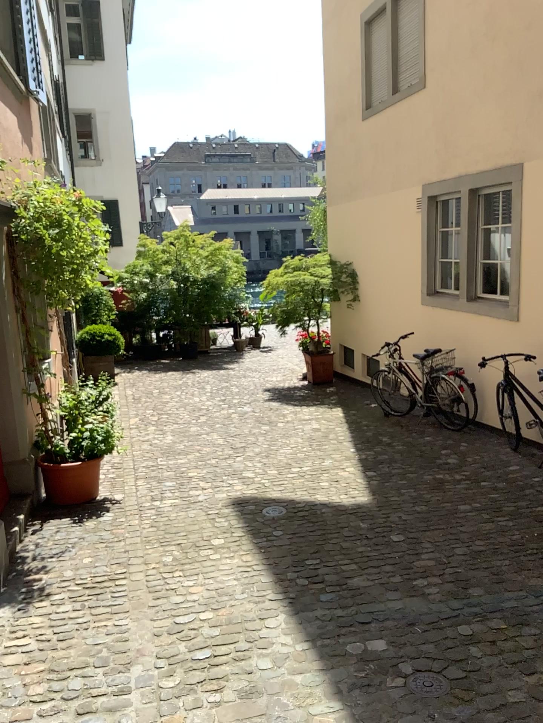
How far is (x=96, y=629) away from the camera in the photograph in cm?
313

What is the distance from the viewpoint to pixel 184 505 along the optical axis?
468 centimetres

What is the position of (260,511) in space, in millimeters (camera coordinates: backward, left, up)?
(-4566, 94, -1149)

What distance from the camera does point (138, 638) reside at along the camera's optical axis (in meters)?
3.05

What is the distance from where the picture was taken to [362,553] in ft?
12.7

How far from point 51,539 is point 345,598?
6.99 ft

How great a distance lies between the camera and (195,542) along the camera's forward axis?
13.4 ft

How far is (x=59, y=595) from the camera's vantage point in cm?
347

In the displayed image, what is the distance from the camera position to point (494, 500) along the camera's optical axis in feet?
15.2

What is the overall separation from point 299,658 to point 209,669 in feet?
1.39

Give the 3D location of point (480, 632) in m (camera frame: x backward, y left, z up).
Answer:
(-2.96, -1.02, -1.34)

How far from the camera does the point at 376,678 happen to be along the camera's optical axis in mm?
2668

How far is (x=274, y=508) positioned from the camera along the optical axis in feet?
15.2

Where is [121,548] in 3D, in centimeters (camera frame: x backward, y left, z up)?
(-403, 101, -126)
